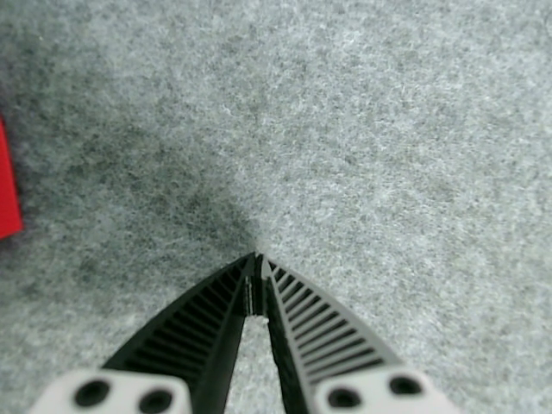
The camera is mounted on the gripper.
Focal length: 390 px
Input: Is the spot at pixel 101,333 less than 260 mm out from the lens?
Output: yes
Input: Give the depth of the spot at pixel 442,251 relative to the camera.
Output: approx. 140 mm
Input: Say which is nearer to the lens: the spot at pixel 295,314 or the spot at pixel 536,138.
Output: the spot at pixel 295,314
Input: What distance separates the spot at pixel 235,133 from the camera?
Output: approx. 129 mm
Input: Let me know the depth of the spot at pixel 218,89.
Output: approx. 128 mm
